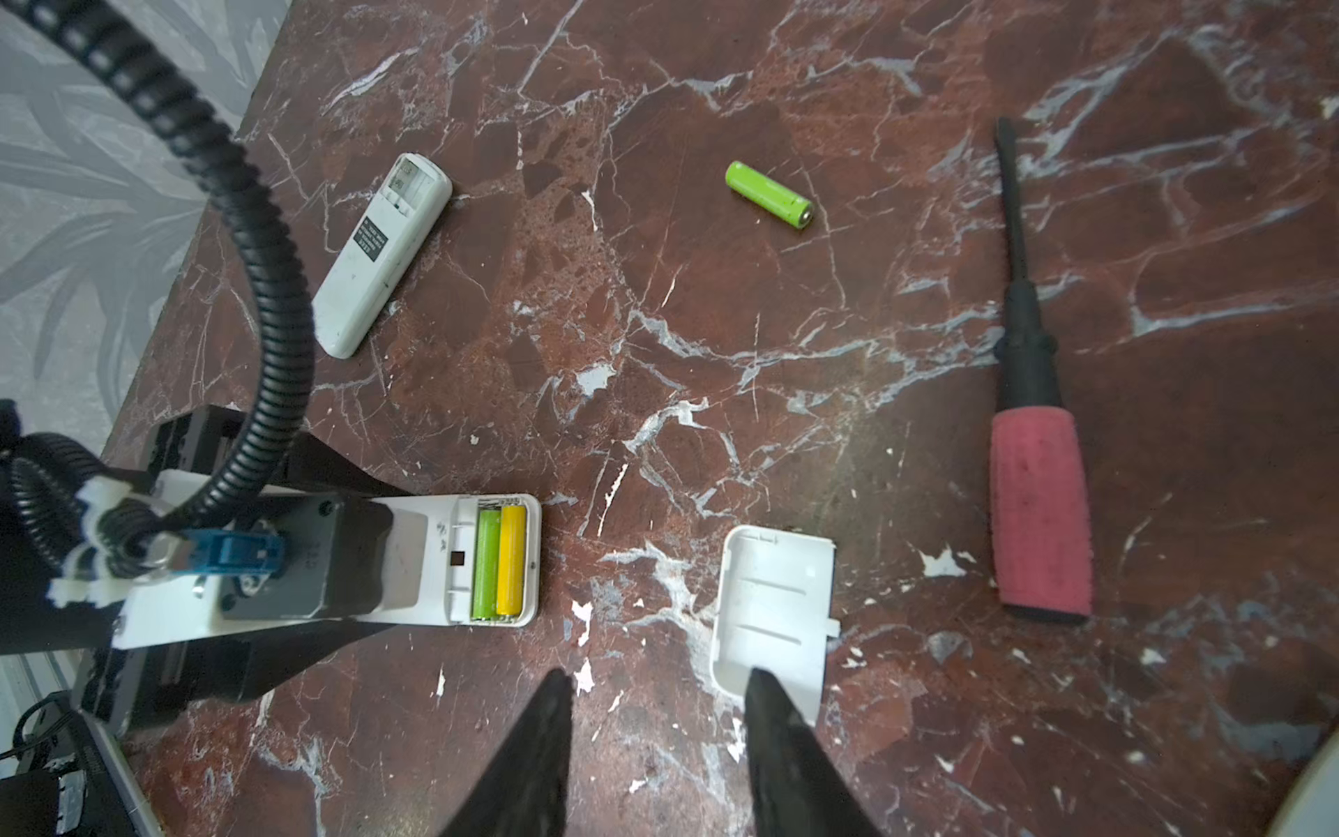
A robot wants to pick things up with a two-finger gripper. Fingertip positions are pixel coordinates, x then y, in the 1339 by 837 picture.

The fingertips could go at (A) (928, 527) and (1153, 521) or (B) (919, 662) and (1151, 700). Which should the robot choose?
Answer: A

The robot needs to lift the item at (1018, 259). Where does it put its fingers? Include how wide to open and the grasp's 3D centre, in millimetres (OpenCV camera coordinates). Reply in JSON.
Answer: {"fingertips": [[939, 444], [1115, 437]], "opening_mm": 45, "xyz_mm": [116, 5, 148]}

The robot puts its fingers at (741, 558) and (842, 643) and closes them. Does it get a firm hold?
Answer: No

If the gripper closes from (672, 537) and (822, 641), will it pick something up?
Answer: Yes

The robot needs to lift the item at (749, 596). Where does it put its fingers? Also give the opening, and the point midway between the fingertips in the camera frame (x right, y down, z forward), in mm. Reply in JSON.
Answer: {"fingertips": [[697, 547], [787, 628]], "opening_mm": 42, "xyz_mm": [33, 57, 177]}

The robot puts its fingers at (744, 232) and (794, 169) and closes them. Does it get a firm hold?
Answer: Yes

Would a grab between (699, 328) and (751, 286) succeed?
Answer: No

